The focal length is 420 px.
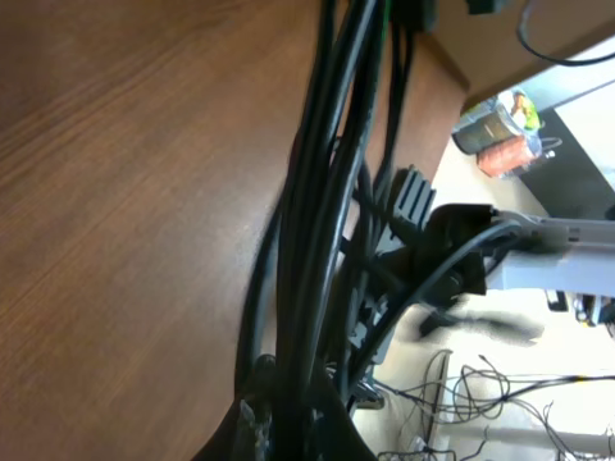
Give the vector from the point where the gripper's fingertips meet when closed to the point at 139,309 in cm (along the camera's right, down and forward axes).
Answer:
(-14.4, 3.5, 26.4)

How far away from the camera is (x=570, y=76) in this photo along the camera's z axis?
7.325ft

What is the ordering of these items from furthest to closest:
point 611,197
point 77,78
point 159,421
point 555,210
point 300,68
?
point 555,210
point 611,197
point 300,68
point 77,78
point 159,421

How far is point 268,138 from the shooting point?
0.500 meters

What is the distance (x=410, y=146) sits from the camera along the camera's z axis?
0.672 metres

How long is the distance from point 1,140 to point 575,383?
1.675 metres

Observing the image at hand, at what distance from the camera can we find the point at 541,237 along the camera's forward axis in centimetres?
37.2

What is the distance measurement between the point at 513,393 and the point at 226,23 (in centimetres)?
154.4

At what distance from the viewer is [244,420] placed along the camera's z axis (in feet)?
0.214

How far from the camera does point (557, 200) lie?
272.1 cm

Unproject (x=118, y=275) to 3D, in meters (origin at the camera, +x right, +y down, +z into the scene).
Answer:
(-0.164, 0.040, 0.357)

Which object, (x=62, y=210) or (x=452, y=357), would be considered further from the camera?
(x=452, y=357)

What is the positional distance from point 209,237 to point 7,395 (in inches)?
8.12

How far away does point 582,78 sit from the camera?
2.217 m

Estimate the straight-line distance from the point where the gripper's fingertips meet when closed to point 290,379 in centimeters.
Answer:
1.6

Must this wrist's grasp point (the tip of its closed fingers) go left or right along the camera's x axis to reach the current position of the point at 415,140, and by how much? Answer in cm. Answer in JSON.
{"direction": "right", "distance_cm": 18.1}

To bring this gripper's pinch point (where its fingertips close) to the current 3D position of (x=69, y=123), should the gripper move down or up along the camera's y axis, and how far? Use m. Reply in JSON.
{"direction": "up", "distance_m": 0.131}

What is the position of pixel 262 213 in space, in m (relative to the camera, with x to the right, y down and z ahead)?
(-0.051, -0.019, 0.465)

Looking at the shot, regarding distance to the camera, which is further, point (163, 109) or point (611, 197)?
point (611, 197)

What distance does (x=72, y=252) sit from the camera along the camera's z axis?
34.1 cm

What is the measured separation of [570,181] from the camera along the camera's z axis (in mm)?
2597

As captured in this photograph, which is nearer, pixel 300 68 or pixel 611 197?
pixel 300 68

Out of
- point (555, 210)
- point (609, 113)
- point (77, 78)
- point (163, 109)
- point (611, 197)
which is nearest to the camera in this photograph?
point (77, 78)

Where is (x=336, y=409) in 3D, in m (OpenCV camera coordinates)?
(0.005, 0.030, 0.069)

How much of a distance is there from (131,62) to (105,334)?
273 millimetres

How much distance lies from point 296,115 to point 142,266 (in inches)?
11.06

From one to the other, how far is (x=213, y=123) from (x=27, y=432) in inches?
12.91
